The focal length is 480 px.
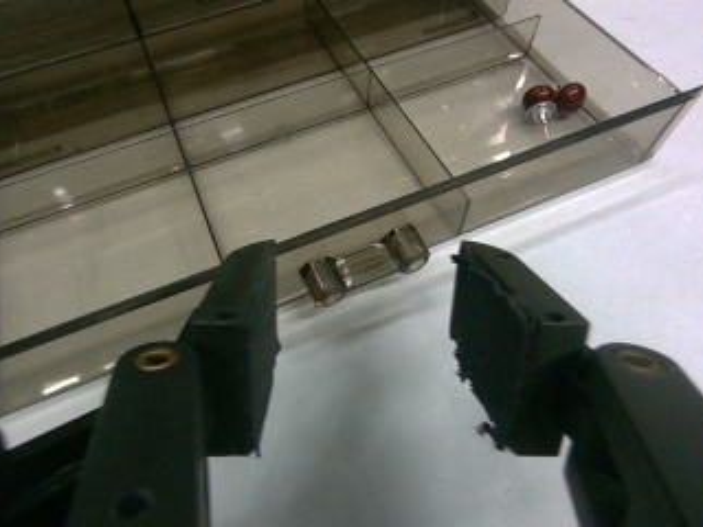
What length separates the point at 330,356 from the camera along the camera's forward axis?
137 millimetres

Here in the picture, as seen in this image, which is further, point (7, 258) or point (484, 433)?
point (7, 258)

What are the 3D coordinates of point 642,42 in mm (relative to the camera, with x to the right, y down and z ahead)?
(123, -94, 209)

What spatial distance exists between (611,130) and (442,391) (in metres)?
0.089

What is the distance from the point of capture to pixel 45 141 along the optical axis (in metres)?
0.177

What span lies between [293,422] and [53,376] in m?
0.065

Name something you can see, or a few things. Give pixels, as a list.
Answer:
- short clear cylindrical handle [363,264]

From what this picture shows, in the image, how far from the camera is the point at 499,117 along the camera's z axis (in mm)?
185

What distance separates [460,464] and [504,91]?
143mm

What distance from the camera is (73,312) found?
0.144 meters

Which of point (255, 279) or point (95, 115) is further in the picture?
point (95, 115)

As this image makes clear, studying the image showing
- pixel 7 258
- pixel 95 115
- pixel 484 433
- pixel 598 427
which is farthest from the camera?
pixel 95 115

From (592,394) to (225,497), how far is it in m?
0.093

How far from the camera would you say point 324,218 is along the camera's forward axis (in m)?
0.162

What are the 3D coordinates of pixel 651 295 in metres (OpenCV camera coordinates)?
(0.089, 0.010, 0.147)

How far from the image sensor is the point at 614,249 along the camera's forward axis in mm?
155

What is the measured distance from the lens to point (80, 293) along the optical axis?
0.484 ft

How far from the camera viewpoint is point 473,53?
20.0cm
